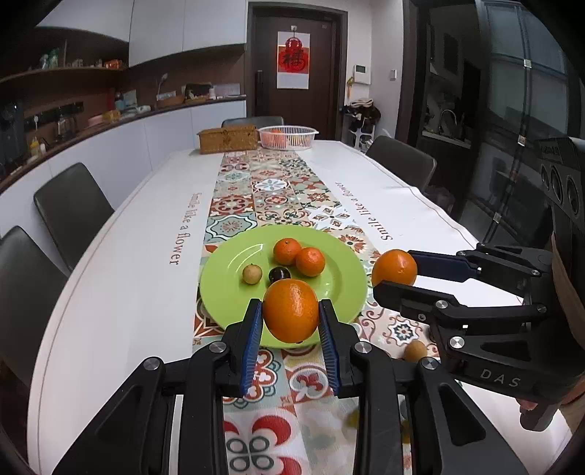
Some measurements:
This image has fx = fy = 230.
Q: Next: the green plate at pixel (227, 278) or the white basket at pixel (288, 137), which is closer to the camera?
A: green plate
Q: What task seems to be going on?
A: Two grippers seem to be moving round, fruit-like items to or from a plate.
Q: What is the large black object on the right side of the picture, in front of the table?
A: A robotic gripper
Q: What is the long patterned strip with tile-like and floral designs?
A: A table runner
